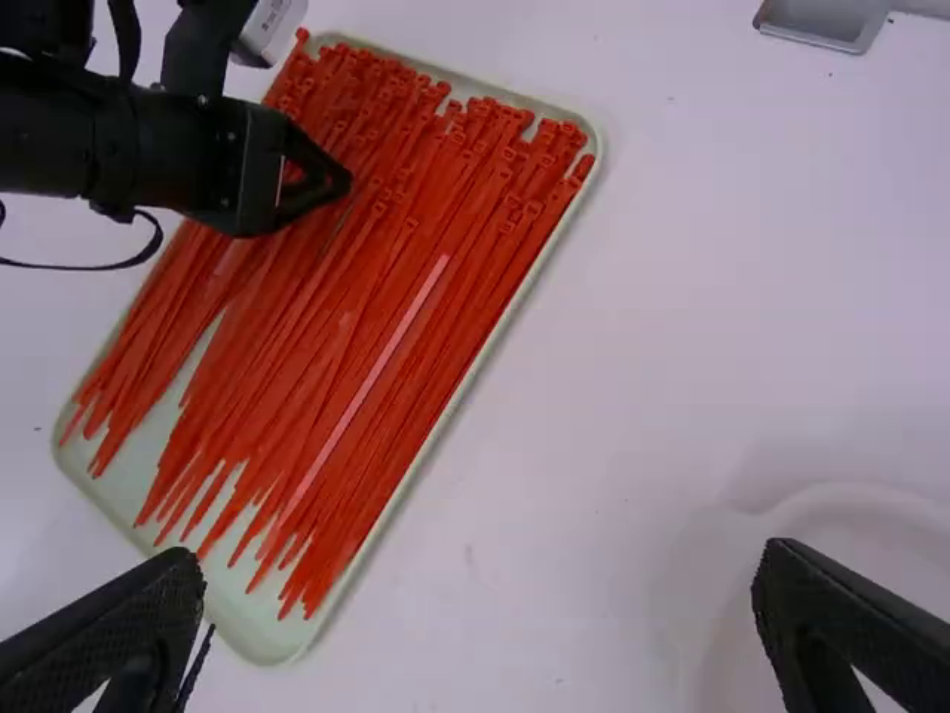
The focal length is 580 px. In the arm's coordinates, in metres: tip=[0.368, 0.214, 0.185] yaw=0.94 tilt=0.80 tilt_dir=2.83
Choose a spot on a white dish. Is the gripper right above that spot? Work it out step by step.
White dish: pixel (846, 507)
Where the gripper would land: (615, 550)
Error right in the picture ≈ 0.099 m
Error up in the picture ≈ 0.017 m
Picture right, in the arm's axes = (cos(yaw), sin(yaw)) = (cos(0.94), sin(0.94)) = (0.590, 0.808)
Picture up, in the arm's axes = (-sin(yaw), cos(yaw)) = (-0.808, 0.590)
Move = error right × picture right + error up × picture up = 0.099 × (0.590, 0.808) + 0.017 × (-0.808, 0.590) = (0.045, 0.090) m
New position = tip + move = (0.368, 0.214) + (0.045, 0.090) = (0.413, 0.304) m
Distance to move = √(0.045² + 0.090²) = 0.101 m
Lined up (within 0.02 m)? 0.101 ≥ 0.02, so no
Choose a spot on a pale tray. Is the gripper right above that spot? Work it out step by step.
Pale tray: pixel (269, 632)
Where the gripper would land: (615, 550)
Error right in the picture ≈ -0.200 m
Error up in the picture ≈ -0.045 m
Picture right, in the arm's axes = (cos(yaw), sin(yaw)) = (cos(0.94), sin(0.94)) = (0.590, 0.808)
Picture up, in the arm's axes = (-sin(yaw), cos(yaw)) = (-0.808, 0.590)
Move = error right × picture right + error up × picture up = -0.200 × (0.590, 0.808) + (-0.045) × (-0.808, 0.590) = (-0.082, -0.188) m
New position = tip + move = (0.368, 0.214) + (-0.082, -0.188) = (0.286, 0.026) m
Distance to move = √((-0.082)² + (-0.188)²) = 0.205 m
Lined up (within 0.02 m)? 0.205 ≥ 0.02, so no
